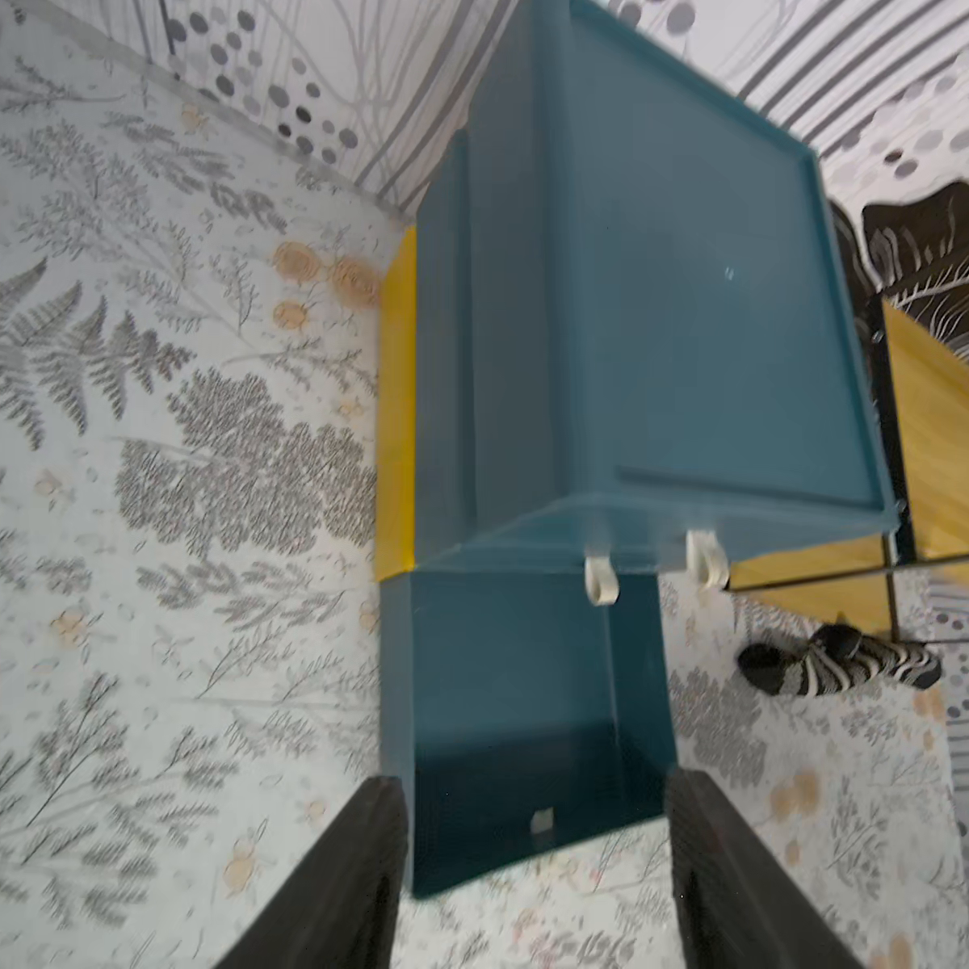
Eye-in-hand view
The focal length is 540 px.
How would the gripper need to translate, in its own coordinates, for its tips to touch the yellow slab at pixel (396, 308) in millimeters? Reply in plain English.

The move that takes the tool tip to the yellow slab at pixel (396, 308), in its own frame, is 85 mm to the left, 26 mm up and 304 mm forward.

